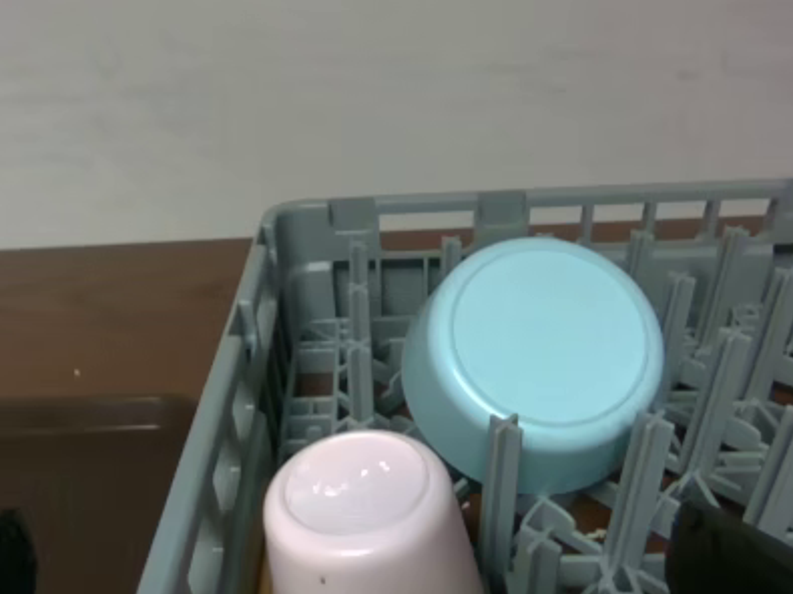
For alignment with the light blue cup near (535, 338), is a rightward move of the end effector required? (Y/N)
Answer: Y
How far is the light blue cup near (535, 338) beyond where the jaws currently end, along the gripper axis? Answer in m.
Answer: 0.17 m
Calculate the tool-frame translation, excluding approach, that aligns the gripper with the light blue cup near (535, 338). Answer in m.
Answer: right: 0.08 m and down: 0.05 m
